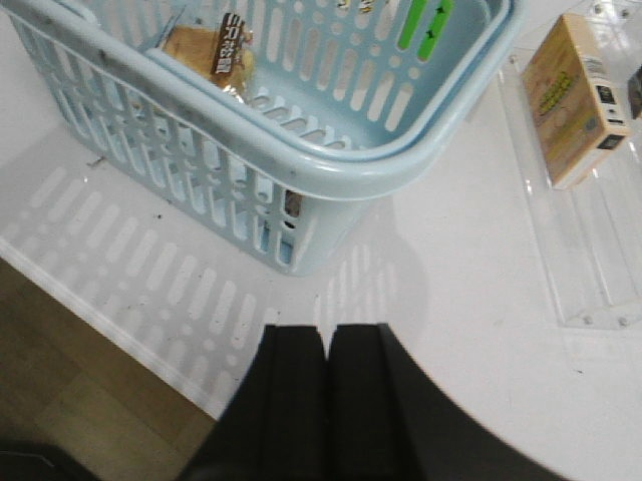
1. From where the camera sits, does point (53,222) lie nearer than point (69,348)?
yes
2. closest to cam between point (488,187) and point (489,314)?
Point (489,314) is closest.
3. How far from the camera would you say point (59,141) is? I need it in mm.
Looks like 423 millimetres.
4. Tell me if point (158,292) is beyond 200 millimetres from the camera.
yes
5. Find the distance between point (447,223) and the camera. I need it in mm.
About 447 millimetres from the camera.
6. distance point (447,223) and point (488,187)
I need it in mm.
Looks like 64 millimetres.
7. how far between point (53,222) and point (59,141)
I need it in mm.
80 millimetres or so.
8. What distance separates point (489,314) from point (158,292)? I need it in mm.
They're about 263 millimetres apart.
